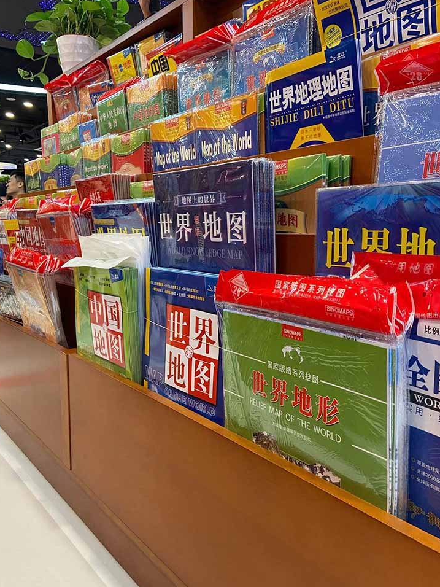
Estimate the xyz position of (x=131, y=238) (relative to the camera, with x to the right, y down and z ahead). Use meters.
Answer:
(-0.21, -0.13, 1.06)

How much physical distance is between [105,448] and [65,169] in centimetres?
130

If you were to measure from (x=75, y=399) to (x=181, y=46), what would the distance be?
1.00 m

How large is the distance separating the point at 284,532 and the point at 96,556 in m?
0.75

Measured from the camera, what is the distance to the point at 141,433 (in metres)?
0.98

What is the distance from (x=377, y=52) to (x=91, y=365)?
93 centimetres

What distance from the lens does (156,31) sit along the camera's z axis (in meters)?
1.63

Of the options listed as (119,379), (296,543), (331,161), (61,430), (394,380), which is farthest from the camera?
(61,430)

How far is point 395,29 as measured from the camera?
32.8 inches

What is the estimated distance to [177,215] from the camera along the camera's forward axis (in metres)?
0.97

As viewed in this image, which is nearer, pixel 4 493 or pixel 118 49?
pixel 4 493

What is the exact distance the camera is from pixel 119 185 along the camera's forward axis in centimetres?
133

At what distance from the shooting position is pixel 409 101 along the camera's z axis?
68 centimetres

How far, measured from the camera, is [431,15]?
79cm

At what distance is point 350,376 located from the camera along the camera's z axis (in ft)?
1.95

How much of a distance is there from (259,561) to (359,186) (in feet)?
2.05

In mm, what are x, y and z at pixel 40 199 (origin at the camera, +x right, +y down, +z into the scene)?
(-747, -390, 1868)

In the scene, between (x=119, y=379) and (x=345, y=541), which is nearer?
(x=345, y=541)

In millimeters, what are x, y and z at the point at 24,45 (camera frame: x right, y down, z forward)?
(-1044, -1324, 2409)

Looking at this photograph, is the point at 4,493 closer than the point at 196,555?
No

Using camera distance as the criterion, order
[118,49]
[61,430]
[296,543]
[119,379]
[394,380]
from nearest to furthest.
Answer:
[394,380] → [296,543] → [119,379] → [61,430] → [118,49]

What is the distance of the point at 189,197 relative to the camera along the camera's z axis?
3.07 feet

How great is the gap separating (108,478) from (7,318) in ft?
2.72
